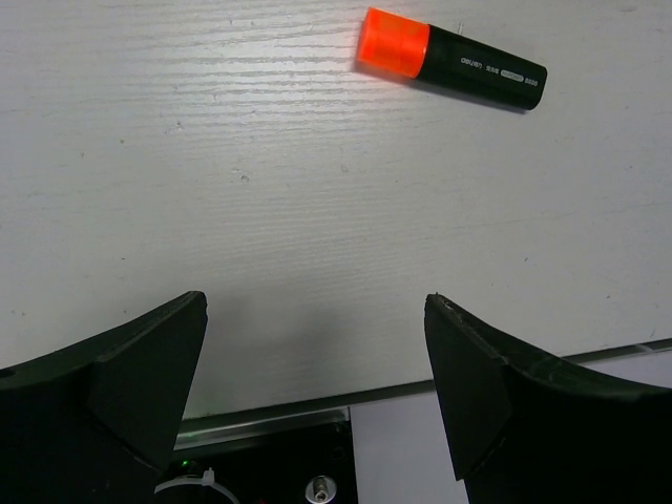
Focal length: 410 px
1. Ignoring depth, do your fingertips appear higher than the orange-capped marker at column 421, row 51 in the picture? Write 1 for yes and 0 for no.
0.
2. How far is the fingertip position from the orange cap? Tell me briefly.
Something like 5.4 inches.
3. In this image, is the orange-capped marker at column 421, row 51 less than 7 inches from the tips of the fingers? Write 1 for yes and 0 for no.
1
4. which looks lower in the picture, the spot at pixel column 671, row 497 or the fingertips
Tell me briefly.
The spot at pixel column 671, row 497 is lower in the picture.
